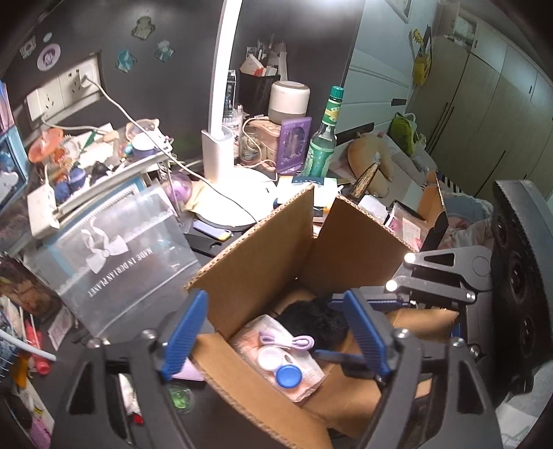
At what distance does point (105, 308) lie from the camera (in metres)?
0.22

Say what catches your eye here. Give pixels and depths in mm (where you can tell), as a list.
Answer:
- clear case (117, 255)
- pink packet (311, 380): 205 mm
- cardboard box (255, 255): 174 mm

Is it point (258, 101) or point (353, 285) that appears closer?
point (353, 285)

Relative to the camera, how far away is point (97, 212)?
211mm

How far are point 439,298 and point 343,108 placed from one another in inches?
28.19

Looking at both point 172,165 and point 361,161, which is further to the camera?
point 361,161

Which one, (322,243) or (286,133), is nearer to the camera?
(322,243)

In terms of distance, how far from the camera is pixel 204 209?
0.38 metres

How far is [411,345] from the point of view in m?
0.06

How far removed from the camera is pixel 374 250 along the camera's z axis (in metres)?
0.20

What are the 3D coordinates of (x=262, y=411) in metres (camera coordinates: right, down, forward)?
(-0.008, 0.109, 0.095)

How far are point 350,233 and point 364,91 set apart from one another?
2.608ft

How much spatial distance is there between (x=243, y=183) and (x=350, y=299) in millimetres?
373

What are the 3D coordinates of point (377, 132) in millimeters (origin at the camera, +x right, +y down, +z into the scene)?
(573, -568, 998)

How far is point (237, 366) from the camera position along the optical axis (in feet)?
0.47

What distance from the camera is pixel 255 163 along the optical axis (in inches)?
19.31

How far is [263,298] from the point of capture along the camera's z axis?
0.24 m

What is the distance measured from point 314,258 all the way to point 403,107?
66.55 inches
